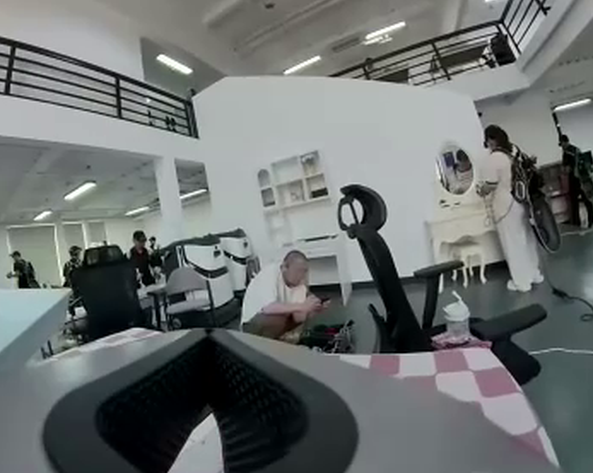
pixel (x=253, y=87) depth	3.7 m
more distant: pixel (x=337, y=192) or pixel (x=149, y=53)	pixel (x=149, y=53)
pixel (x=395, y=154) depth estimate	3.3 m
pixel (x=262, y=48) vs pixel (x=175, y=125) farther	pixel (x=262, y=48)
pixel (x=395, y=154) distance from pixel (x=262, y=48)	6.0 m
pixel (x=175, y=125) ↔ pixel (x=253, y=87) distance	1.7 m
depth reading for pixel (x=0, y=274)	3.8 m
